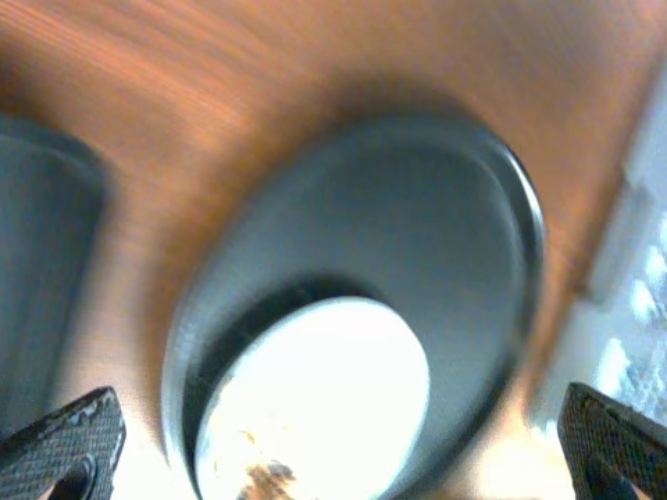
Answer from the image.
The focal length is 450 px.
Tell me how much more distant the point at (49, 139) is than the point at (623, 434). About 13.5 centimeters
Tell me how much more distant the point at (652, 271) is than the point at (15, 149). About 28.3 centimeters
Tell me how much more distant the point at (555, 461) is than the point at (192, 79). About 37.4 centimeters
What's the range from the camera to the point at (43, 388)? About 23.2 centimeters
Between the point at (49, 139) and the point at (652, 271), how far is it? About 56.2 centimeters
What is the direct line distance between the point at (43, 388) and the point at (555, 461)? About 63.3 centimeters
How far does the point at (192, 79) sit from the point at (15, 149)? About 8.8 centimeters
